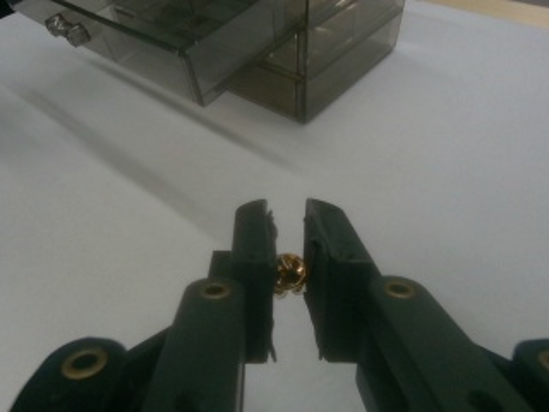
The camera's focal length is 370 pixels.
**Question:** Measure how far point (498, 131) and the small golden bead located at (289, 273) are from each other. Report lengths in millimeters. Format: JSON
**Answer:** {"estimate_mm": 242}

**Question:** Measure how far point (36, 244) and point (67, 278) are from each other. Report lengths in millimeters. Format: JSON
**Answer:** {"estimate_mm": 37}

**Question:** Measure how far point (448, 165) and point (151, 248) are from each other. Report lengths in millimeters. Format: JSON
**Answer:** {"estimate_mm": 192}

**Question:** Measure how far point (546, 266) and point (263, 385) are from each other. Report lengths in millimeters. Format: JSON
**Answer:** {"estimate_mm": 154}

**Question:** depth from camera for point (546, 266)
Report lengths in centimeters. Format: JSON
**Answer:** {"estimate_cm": 19.6}

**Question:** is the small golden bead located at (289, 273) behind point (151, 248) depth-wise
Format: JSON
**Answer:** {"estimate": false}

